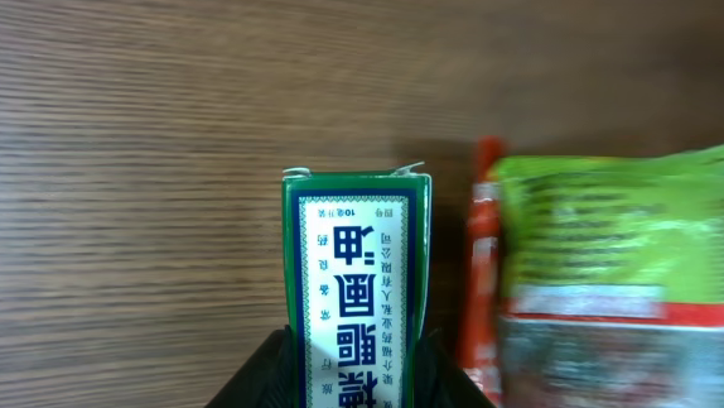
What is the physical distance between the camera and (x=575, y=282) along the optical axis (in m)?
0.152

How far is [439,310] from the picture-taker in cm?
16.7

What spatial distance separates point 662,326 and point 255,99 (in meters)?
0.170

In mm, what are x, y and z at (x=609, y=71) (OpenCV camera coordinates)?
(122, -65, 202)

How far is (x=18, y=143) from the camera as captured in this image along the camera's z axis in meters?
0.125

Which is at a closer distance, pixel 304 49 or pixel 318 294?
pixel 318 294

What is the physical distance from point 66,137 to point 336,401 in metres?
0.118

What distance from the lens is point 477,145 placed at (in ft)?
0.578

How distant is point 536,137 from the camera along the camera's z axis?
7.33 inches

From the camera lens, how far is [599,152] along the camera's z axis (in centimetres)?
19.7

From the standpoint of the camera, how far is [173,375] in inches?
5.33

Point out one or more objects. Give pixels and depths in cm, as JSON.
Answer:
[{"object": "packet", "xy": [636, 264], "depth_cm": 15.0}, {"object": "red wrapper", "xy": [483, 277], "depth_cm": 15.0}]

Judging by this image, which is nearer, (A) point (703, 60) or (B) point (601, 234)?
(B) point (601, 234)

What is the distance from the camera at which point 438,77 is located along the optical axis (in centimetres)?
17.2

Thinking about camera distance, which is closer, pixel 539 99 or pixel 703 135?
pixel 539 99

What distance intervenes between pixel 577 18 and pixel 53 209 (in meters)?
0.232

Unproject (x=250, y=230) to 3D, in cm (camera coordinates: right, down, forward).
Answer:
(-4.0, 0.9, 14.5)

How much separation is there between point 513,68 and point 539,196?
6.7 centimetres
